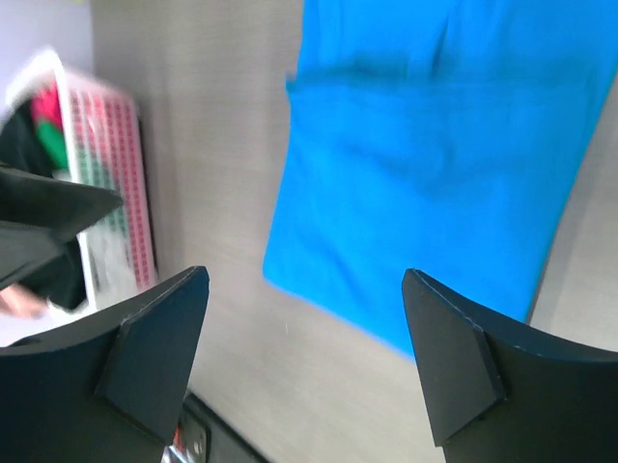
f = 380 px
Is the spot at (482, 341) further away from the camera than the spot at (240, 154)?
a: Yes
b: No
b
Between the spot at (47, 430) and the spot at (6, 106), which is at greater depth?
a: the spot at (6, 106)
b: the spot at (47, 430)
a
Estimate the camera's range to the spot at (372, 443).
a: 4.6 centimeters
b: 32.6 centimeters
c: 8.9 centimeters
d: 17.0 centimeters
b
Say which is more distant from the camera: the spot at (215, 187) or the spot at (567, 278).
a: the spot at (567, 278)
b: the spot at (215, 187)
b
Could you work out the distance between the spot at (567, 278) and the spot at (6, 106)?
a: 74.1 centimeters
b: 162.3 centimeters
a
